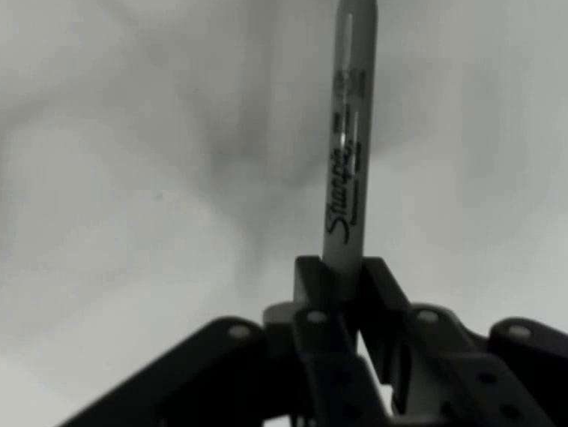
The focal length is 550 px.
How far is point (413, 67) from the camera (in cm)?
21.3
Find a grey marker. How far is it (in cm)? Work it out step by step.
Location: (351, 126)
Opposite edges: (330, 136), (370, 138)
Apparent size = √((370 - 330)² + (138 - 136)²) = 40 px
Physical size ≈ 1.1 cm
Distance = focal length × physical size / apparent size = 550 × 1.1 / 40 = 15.1 cm
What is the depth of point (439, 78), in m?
0.21
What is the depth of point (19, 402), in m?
0.29
